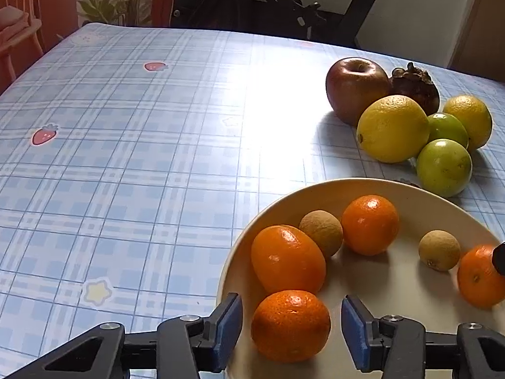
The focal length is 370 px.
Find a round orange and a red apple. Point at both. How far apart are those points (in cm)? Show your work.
Round orange: at (290, 324), depth ≈ 14.1 cm
Red apple: at (355, 82), depth ≈ 30.1 cm
Difference across the image ≈ 17.0 cm
Depth difference = 30.1 - 14.1 = 16.0 cm
Total distance = sqrt(difference across the image^2 + depth difference^2) = sqrt(17.0^2 + 16.0^2) = 23.3 cm
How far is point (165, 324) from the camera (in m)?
0.097
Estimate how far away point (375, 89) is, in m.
0.302
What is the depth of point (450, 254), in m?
0.214
